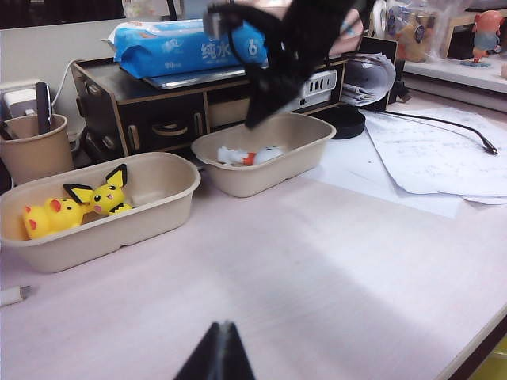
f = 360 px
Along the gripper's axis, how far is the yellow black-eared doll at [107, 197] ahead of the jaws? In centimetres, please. I'd say 24.2 centimetres.
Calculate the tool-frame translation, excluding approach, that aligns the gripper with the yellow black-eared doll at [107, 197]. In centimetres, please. Move the gripper 14.4 centimetres left and 9.9 centimetres down.
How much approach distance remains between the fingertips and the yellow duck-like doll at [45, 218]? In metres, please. Something like 0.214 metres.
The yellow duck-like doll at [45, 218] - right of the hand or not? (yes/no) no
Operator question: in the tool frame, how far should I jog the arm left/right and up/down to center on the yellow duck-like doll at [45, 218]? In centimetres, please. To line the gripper up with the yellow duck-like doll at [45, 218] in its own frame, it should move 19.1 centimetres left and 10.5 centimetres down.
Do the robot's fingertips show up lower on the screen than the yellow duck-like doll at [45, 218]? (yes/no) Yes.
